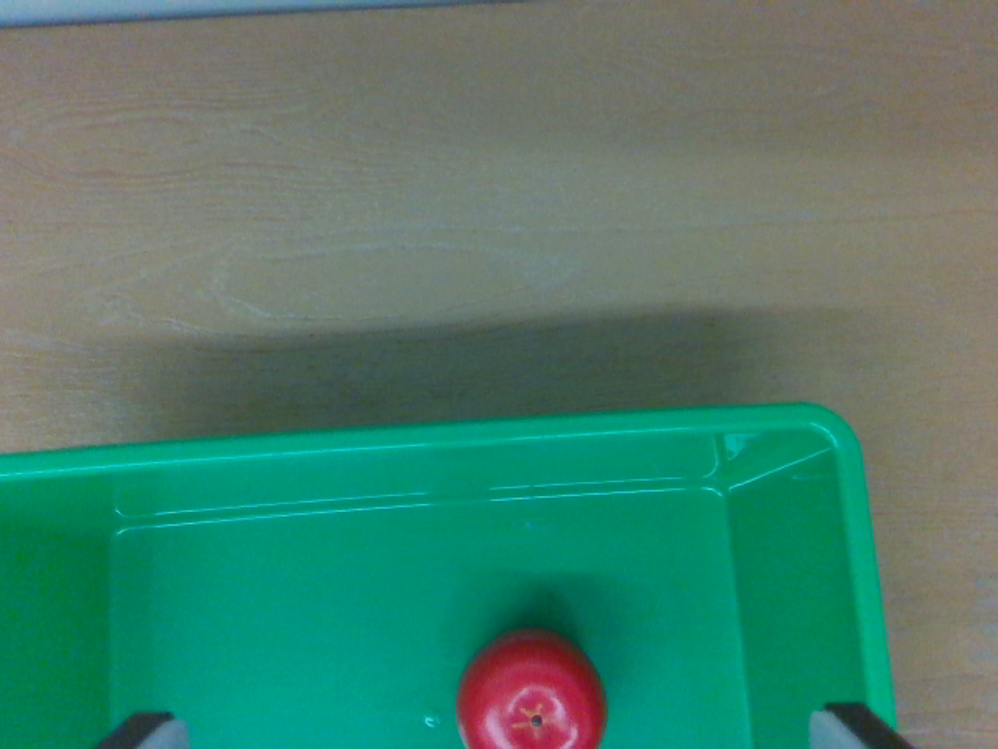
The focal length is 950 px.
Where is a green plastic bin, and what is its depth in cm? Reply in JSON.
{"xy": [300, 592], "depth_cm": 53.2}
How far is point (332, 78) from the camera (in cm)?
57.6
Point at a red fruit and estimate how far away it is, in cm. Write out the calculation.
Position in the image: (549, 678)
Opposite edges: (460, 688), (602, 688)
Size in the image = 602 - 460 = 142 px
Actual size ≈ 7.0 cm
Distance from the camera = focal length · actual size / size in the image = 950 · 7.0 / 142 = 46.8 cm
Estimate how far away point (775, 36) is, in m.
0.59
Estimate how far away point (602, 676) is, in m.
0.53
